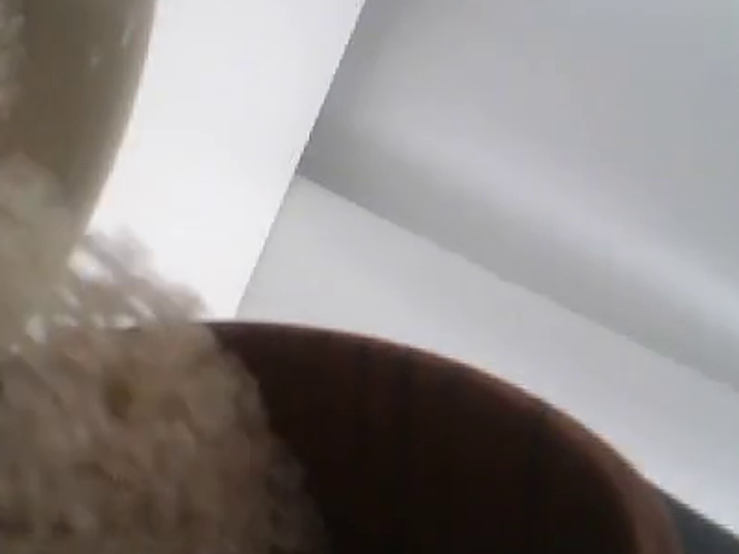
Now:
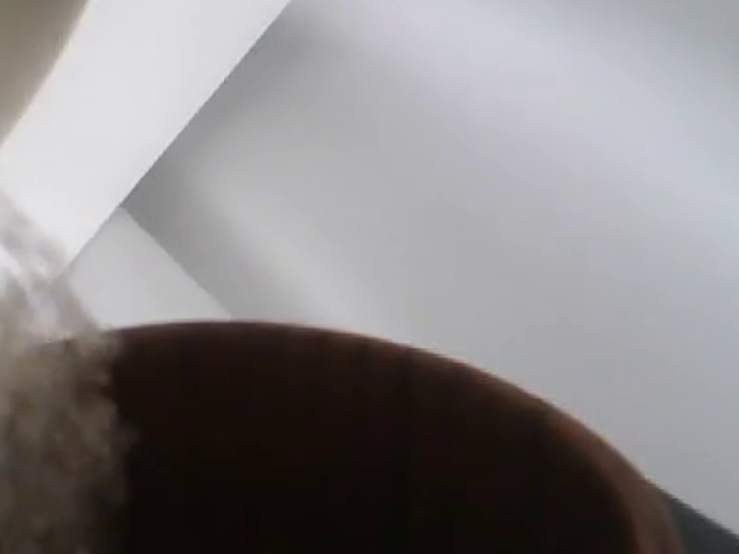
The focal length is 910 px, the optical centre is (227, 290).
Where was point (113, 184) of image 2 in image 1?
[281, 154]
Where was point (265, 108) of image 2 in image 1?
[412, 25]
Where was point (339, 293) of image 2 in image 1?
[552, 187]
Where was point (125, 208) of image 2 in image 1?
[301, 176]
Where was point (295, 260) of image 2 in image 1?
[492, 168]
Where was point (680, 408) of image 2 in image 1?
out of view
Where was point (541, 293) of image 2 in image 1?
out of view
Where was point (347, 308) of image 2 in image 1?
[565, 199]
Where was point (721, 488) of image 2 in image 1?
out of view
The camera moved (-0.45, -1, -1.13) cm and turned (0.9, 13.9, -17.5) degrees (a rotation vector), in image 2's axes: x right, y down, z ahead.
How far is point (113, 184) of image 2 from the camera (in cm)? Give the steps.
In image 1: (281, 154)
Lens distortion: small
Without the rotation = (281, 154) rotated by (-0.9, -13.9, 17.5) degrees = (99, 156)
Shift in y = 156 - 184 = -28 px
Pixels from centre = 156 - 290 = -134 px
Depth = (focal length * move down - pixels from centre * move ahead) / shift = (910 * (-1) - (-134) * (-1.13)) / (-28) = (-910 - 151.42) / (-28) = -1061.42 / (-28) = 37.9 cm
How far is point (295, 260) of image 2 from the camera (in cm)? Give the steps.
In image 1: (492, 168)
Lens distortion: small
Without the rotation = (492, 168) rotated by (-0.9, -13.9, 17.5) degrees = (288, 236)
Shift in y = 236 - 260 = -24 px
Pixels from centre = 236 - 290 = -54 px
Depth = (focal length * move down - pixels from centre * move ahead) / shift = (910 * (-1) - (-54) * (-1.13)) / (-24) = (-910 - 61.02) / (-24) = -971.02 / (-24) = 40.5 cm
